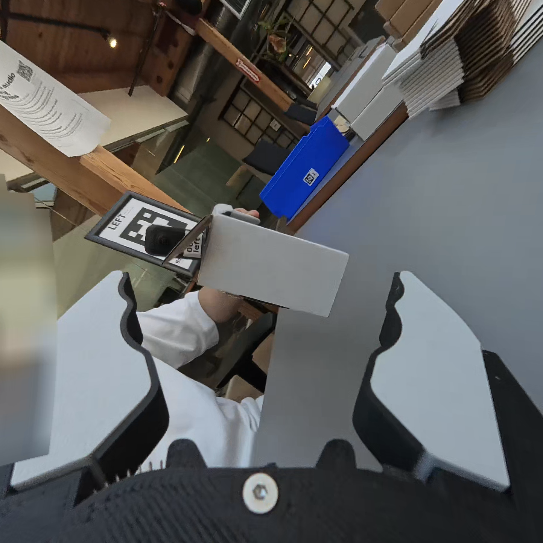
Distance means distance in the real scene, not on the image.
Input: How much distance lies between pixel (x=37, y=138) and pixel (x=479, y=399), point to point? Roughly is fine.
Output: Approx. 56 inches
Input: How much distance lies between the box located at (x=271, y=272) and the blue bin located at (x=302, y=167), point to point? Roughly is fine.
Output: Approx. 28 inches
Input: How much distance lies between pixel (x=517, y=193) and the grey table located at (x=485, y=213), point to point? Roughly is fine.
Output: Approx. 1 inch
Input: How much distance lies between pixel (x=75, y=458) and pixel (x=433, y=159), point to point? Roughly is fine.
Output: Approx. 22 inches
